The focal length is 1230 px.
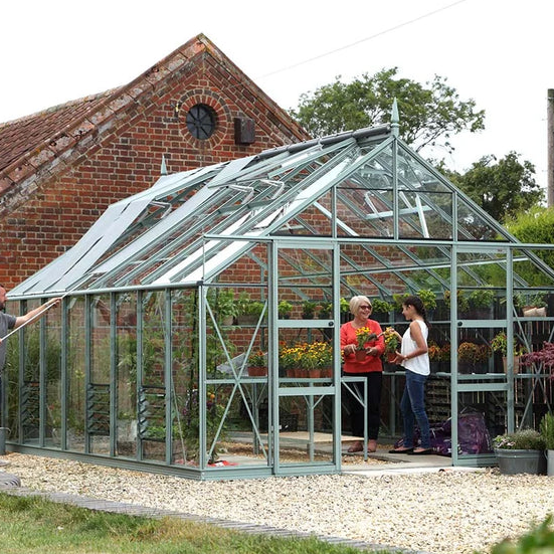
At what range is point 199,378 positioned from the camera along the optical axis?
37.8 feet

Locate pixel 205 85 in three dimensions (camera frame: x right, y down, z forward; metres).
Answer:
(-1.05, -2.81, 18.22)

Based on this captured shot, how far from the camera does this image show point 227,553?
282 inches

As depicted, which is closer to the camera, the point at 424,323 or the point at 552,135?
the point at 424,323

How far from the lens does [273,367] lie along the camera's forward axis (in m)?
11.9

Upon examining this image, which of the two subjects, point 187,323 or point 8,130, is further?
point 8,130

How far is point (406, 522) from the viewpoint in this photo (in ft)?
28.6

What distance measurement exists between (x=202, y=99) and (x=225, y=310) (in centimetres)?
709

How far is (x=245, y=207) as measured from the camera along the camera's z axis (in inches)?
514

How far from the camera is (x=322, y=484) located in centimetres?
1126

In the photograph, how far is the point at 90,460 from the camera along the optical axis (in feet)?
43.9

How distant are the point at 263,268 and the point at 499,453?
2991 millimetres

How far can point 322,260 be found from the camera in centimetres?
1288

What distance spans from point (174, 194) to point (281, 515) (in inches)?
257

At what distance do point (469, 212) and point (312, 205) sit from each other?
1.87 meters

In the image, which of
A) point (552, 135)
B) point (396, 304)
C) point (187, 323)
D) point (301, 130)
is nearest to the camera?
point (187, 323)

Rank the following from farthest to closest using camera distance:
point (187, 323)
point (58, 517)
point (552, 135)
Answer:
point (552, 135)
point (187, 323)
point (58, 517)

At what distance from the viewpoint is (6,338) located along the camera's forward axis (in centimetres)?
1348

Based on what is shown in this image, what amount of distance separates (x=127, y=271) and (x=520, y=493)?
4955mm

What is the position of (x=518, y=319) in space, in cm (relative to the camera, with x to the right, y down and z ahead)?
(263, 46, 1336)

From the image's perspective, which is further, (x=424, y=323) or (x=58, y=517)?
(x=424, y=323)

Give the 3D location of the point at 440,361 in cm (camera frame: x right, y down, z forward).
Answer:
(190, 98, 1418)

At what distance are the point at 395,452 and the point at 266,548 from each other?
6.93m
